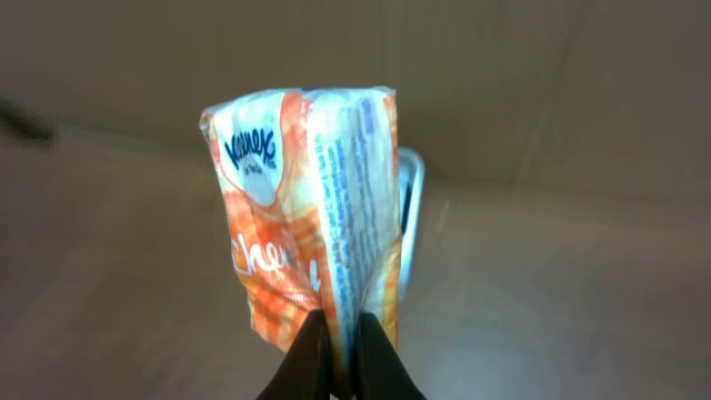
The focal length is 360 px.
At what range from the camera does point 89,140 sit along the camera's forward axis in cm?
59.1

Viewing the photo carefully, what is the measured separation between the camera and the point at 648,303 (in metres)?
0.356

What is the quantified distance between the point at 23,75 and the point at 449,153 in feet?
1.879

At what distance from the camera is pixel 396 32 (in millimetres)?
299

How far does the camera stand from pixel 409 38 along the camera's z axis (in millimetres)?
301

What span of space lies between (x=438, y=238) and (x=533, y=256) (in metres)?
0.105

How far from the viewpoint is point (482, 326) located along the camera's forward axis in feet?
1.194

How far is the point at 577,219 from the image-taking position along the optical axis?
413 millimetres

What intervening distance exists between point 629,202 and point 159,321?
0.551 m

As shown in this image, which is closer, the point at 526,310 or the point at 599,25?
the point at 599,25

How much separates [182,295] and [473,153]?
0.374 m

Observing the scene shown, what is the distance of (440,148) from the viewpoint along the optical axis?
1.327 feet

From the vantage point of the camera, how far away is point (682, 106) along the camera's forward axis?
29.2 cm

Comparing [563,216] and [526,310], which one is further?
[563,216]

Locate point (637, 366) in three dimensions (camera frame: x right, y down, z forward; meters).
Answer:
(0.262, 0.154, 0.328)

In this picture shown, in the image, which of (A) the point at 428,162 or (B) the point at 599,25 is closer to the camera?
(B) the point at 599,25

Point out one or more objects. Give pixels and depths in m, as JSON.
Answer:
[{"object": "white barcode scanner", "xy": [411, 222], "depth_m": 0.364}, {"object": "orange-and-white tissue pack", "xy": [306, 200], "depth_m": 0.085}]

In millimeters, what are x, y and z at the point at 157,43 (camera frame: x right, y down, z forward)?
(-204, -162, 373)
